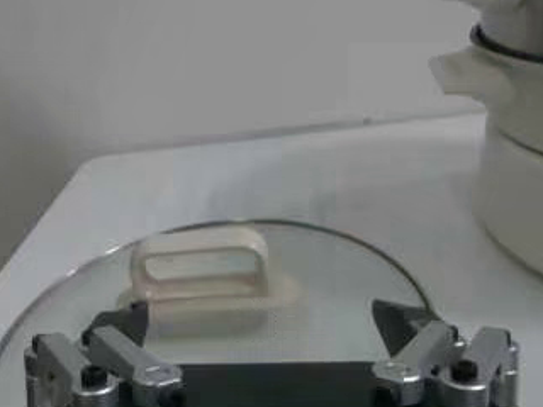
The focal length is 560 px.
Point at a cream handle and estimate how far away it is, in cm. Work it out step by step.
Position in the image: (206, 275)
Endpoints: (130, 266), (266, 260)
Size in the image = sqrt((266 - 130)^2 + (266 - 260)^2) = 136 px
Physical size ≈ 8.4 cm
Depth = focal length * physical size / size in the image = 560 * 8.4 / 136 = 34.6 cm
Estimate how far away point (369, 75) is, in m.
0.68
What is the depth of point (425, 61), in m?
0.67
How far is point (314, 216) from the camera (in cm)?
49.9
